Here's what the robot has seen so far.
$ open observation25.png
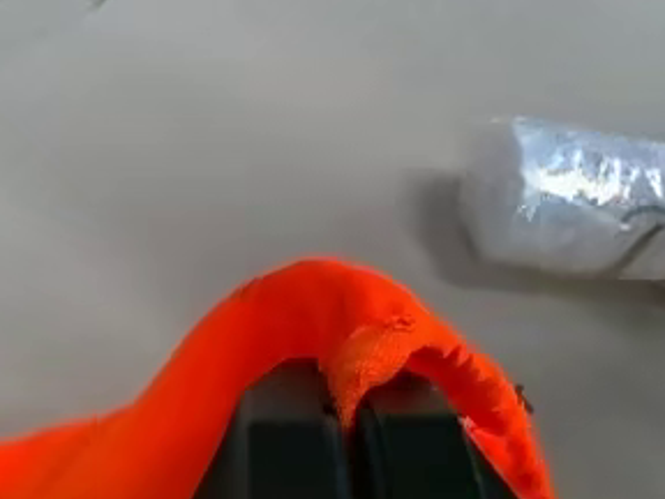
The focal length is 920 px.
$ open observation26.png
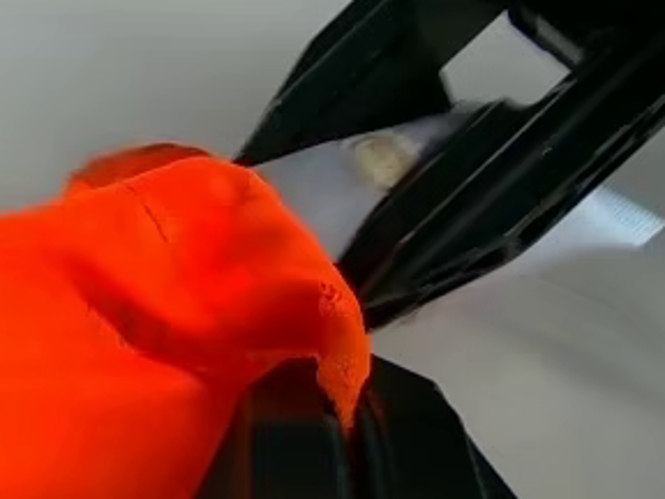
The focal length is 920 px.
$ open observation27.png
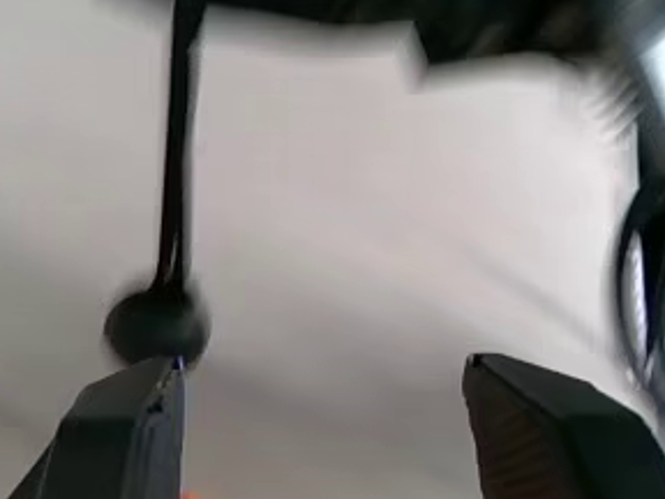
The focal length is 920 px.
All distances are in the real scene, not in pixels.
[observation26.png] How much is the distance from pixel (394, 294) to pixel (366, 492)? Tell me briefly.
Pixel (366, 492) lies at a distance from pixel (394, 294) of about 0.065m.
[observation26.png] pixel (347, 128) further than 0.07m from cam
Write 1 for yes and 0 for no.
1
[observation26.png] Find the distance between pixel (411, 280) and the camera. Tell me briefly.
Pixel (411, 280) lies at roughly 0.132m from the camera.
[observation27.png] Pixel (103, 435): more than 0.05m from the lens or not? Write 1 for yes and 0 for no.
1
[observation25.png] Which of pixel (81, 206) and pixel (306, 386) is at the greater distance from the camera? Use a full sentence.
Comparing pixel (306, 386) and pixel (81, 206), the more distant object is pixel (81, 206).
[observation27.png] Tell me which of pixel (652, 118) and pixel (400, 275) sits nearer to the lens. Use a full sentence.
Of pixel (652, 118) and pixel (400, 275), nearest the camera position is pixel (652, 118).
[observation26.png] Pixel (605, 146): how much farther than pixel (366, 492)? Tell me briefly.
Measured from the camera, pixel (605, 146) sits behind pixel (366, 492) by 0.068m.
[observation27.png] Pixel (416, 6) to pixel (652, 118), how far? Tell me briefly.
Straight-line distance, pixel (416, 6) to pixel (652, 118): 0.039m.
